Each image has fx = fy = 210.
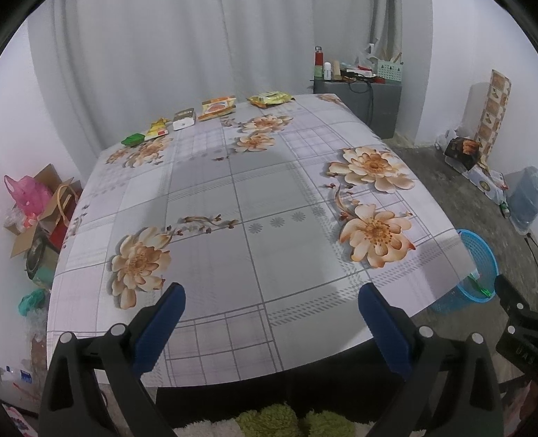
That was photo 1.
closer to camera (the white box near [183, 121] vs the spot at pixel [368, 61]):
white box near [183, 121]
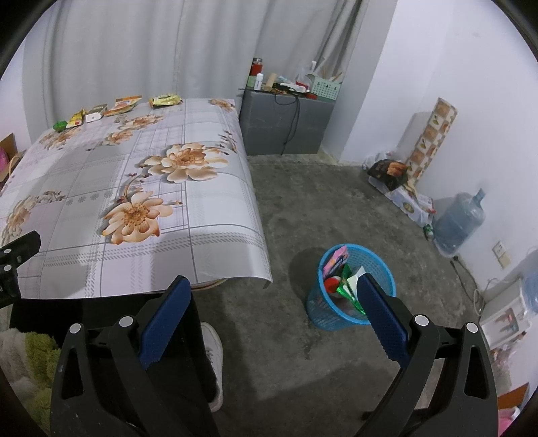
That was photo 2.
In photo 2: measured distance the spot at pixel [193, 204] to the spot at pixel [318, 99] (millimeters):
1175
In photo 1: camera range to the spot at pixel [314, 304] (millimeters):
170
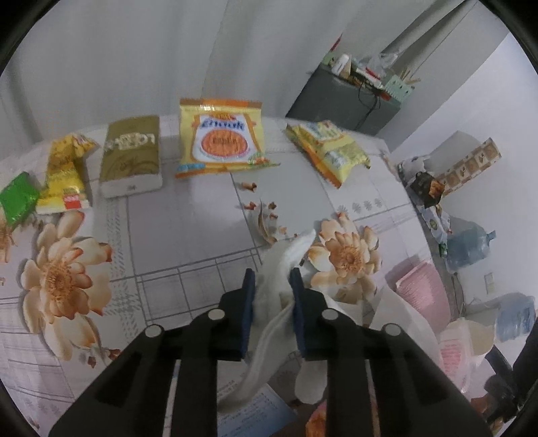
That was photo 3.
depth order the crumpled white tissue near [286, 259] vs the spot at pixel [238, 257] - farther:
spot at pixel [238, 257]
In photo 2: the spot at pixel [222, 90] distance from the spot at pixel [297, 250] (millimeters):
941
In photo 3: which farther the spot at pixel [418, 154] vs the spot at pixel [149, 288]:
spot at pixel [418, 154]
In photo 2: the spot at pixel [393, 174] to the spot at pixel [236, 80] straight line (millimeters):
1093
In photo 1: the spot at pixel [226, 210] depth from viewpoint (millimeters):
258
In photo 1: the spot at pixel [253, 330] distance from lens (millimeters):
160
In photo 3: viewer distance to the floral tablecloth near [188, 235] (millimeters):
152
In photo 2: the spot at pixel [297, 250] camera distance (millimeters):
818
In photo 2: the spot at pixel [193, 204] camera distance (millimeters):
223
